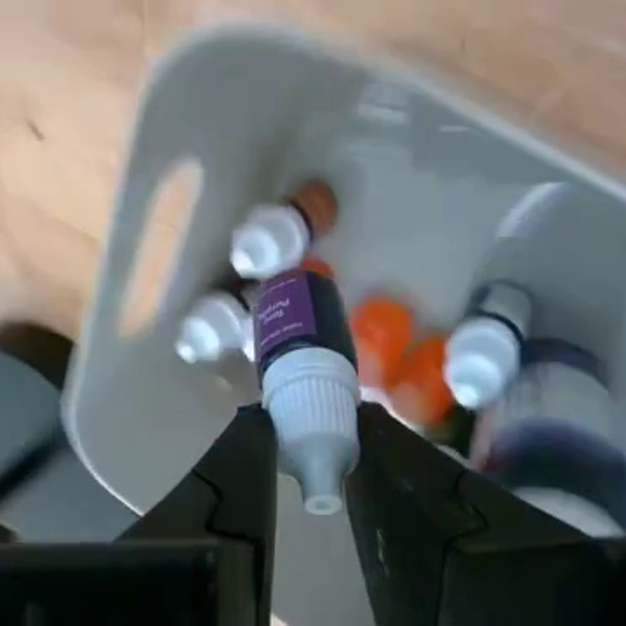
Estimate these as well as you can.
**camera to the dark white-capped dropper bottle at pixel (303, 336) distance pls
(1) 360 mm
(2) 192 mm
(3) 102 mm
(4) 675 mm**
3

